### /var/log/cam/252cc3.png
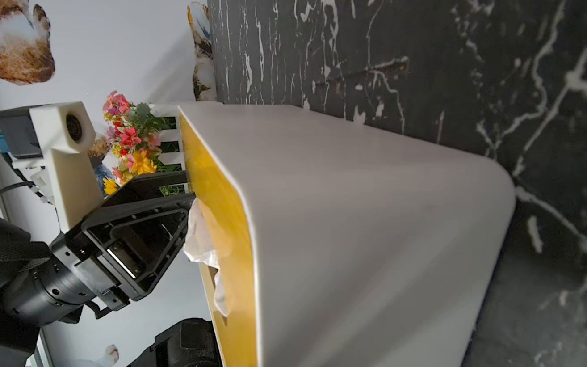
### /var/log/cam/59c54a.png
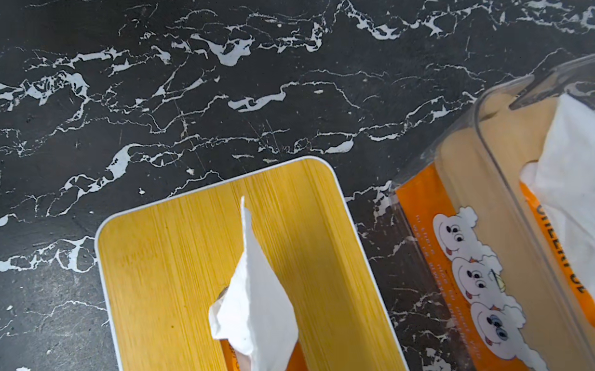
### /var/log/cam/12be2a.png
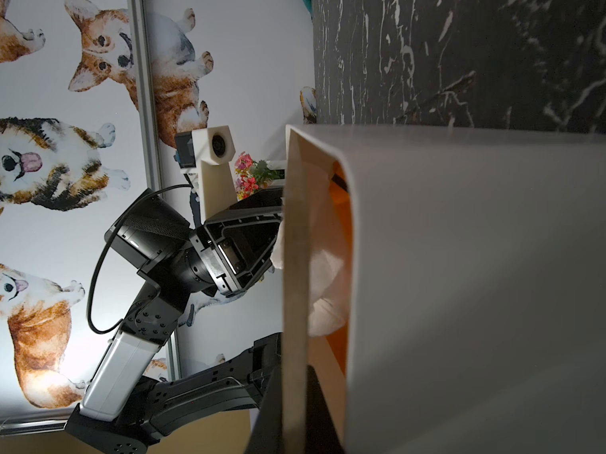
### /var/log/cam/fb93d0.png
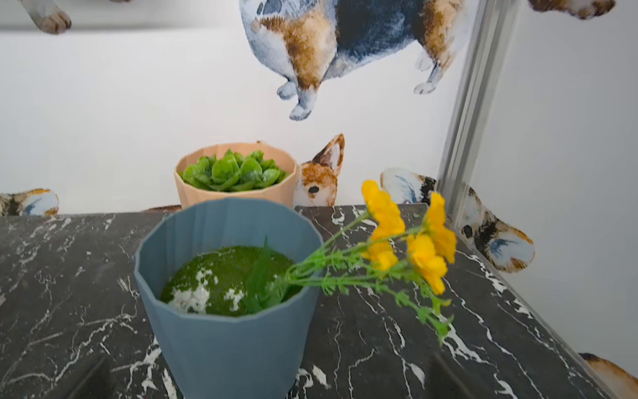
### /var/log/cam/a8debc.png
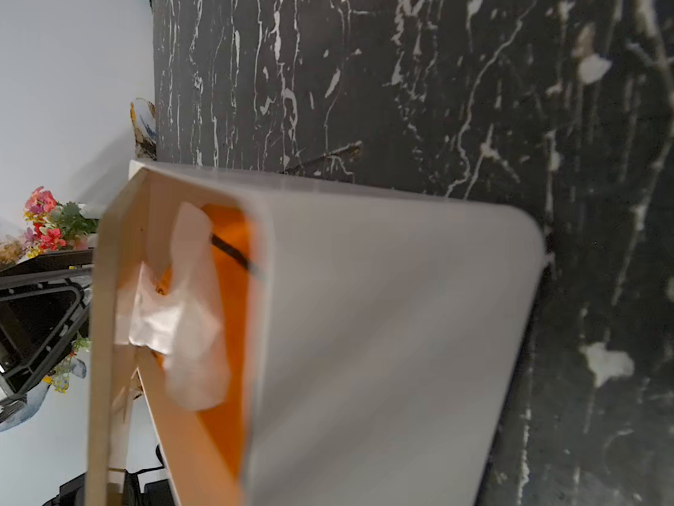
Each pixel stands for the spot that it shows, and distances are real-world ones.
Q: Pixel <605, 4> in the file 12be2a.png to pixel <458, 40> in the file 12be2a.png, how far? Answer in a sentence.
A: The real-world distance between pixel <605, 4> in the file 12be2a.png and pixel <458, 40> in the file 12be2a.png is approximately 2.8 inches.
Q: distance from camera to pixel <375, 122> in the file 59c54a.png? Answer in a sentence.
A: As far as I can tell, pixel <375, 122> in the file 59c54a.png is 12.3 inches from the camera.
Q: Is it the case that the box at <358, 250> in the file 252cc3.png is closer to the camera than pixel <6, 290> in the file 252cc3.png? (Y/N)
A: Y
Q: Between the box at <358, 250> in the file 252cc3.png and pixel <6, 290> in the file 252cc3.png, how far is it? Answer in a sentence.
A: As the crow flies, pixel <6, 290> in the file 252cc3.png to the box at <358, 250> in the file 252cc3.png is 13.2 inches.
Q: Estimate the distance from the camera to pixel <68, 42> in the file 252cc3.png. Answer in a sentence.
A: In camera coordinates, pixel <68, 42> in the file 252cc3.png has a depth of 22.0 inches.
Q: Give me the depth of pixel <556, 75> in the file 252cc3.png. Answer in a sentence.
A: In camera coordinates, pixel <556, 75> in the file 252cc3.png has a depth of 3.7 inches.
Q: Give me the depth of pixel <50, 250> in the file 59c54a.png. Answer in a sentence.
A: The photo places pixel <50, 250> in the file 59c54a.png at a depth of 8.9 inches.
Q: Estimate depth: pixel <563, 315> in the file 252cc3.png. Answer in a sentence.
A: Seen from the camera, pixel <563, 315> in the file 252cc3.png lies at a depth of 3.6 inches.
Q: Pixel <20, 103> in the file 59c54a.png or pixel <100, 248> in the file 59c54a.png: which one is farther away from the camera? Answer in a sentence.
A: Of the two, pixel <20, 103> in the file 59c54a.png and pixel <100, 248> in the file 59c54a.png, the farther is pixel <20, 103> in the file 59c54a.png.
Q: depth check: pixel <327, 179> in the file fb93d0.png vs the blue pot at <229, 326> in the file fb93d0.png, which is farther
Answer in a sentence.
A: Comparing how far pixel <327, 179> in the file fb93d0.png and the blue pot at <229, 326> in the file fb93d0.png are from the camera, the farther is pixel <327, 179> in the file fb93d0.png.
